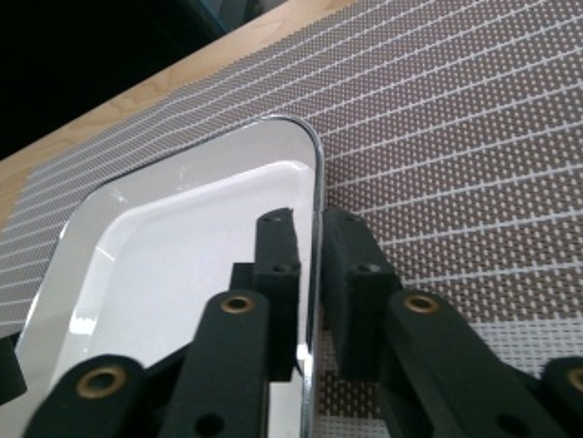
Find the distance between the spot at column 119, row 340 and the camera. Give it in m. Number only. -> 0.169
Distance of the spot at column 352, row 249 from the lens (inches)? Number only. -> 3.1
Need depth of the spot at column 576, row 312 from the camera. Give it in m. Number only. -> 0.089
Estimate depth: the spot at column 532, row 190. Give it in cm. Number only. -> 10.6
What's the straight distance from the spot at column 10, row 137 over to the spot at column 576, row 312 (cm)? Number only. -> 130.8
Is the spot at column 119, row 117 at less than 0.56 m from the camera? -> yep
